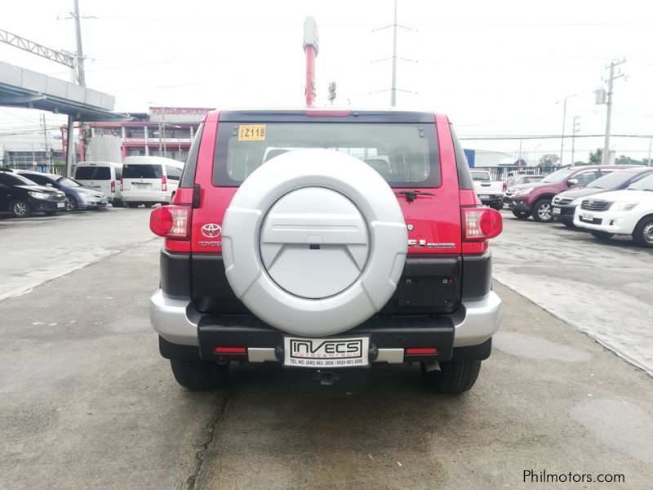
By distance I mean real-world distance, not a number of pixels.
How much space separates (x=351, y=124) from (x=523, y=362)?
7.60ft

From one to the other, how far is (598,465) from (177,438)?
6.94 feet

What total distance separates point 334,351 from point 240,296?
51 centimetres

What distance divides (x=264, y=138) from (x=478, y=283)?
1389 mm

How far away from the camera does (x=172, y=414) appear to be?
287 centimetres

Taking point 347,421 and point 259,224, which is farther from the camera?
point 347,421

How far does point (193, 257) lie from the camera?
99.4 inches

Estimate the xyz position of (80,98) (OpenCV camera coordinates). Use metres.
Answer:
(-10.04, -5.98, 20.17)

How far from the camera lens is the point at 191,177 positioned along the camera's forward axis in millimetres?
2602

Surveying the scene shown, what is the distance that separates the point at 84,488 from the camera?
7.11 ft

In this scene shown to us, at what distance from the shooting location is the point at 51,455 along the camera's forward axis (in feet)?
7.99

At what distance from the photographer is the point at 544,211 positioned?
14.9 metres

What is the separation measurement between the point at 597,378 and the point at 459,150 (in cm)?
201

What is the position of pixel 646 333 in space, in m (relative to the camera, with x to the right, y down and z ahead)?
(2.86, 0.79, 4.43)

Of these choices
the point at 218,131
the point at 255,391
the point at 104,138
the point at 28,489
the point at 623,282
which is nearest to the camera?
the point at 28,489

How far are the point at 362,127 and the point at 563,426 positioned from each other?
79.8 inches

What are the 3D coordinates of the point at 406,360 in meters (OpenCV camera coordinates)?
(0.40, 0.57, 2.46)

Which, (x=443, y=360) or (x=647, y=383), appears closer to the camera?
(x=443, y=360)

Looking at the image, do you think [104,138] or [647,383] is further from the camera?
[104,138]

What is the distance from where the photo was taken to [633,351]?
3.97 m

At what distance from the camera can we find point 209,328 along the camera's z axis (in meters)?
2.42

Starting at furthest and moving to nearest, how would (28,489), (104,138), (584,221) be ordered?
(104,138) → (584,221) → (28,489)

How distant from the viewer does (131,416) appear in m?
2.85
